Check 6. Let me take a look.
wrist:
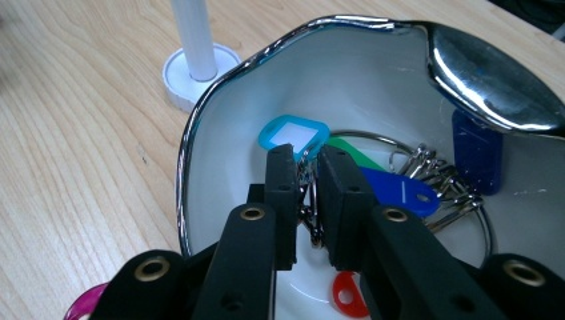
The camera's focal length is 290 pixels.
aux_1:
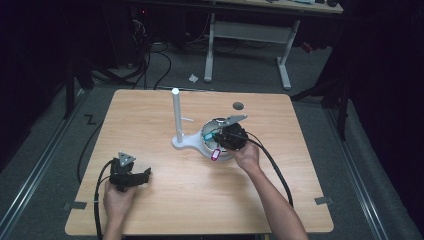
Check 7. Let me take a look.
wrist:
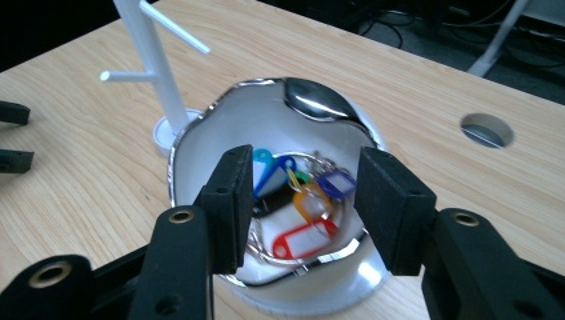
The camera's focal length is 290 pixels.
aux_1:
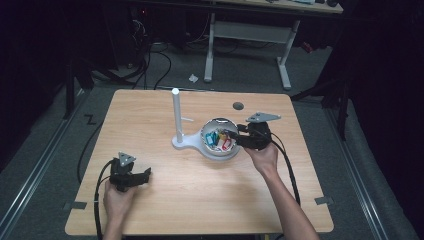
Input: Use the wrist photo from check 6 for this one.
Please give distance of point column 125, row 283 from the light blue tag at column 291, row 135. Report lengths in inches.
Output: Estimated: 4 inches.
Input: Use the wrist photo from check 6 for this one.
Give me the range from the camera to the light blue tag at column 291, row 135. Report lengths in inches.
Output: 5 inches or so.
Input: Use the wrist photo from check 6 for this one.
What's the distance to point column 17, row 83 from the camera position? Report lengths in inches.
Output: Point column 17, row 83 sits about 9 inches away.
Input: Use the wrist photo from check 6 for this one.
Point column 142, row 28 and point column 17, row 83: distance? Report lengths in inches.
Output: It's about 4 inches.
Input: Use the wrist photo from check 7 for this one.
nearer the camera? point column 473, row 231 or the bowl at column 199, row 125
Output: Point column 473, row 231 is closer.
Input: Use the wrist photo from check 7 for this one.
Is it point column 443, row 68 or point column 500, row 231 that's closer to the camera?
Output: Point column 500, row 231, I think.
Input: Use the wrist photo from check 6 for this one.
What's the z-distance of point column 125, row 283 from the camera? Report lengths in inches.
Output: Approximately 2 inches.
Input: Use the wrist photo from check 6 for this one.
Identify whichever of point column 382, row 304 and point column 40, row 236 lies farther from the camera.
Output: Point column 40, row 236 is farther.
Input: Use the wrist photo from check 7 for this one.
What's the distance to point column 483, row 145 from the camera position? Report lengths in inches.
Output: I'd say 11 inches.
